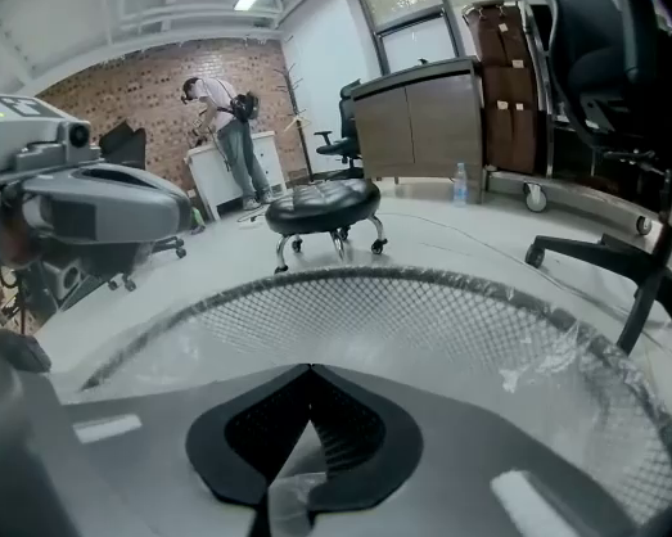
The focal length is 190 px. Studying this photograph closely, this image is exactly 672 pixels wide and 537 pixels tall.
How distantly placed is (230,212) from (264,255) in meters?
1.695

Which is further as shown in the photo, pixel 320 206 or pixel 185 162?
pixel 185 162

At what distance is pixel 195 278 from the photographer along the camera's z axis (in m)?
0.740

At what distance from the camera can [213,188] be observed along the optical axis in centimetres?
178.1

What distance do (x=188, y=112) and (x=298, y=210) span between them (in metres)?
2.720

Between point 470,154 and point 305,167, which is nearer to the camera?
point 470,154

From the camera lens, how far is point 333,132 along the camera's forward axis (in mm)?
2311

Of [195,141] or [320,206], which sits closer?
[320,206]

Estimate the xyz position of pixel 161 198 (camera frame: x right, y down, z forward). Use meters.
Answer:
(-0.086, -0.036, 0.072)

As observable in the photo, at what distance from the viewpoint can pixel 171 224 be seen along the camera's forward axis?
7.9cm

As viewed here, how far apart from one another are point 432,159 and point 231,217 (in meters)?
1.785

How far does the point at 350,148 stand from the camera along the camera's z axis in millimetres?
1809

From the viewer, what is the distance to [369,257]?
64.2 cm

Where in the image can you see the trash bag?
[291, 499]

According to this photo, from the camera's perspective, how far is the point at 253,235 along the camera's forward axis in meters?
1.086

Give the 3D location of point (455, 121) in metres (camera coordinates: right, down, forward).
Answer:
(0.626, -0.745, 0.790)

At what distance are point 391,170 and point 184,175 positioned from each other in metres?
2.328

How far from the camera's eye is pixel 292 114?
94.83 inches
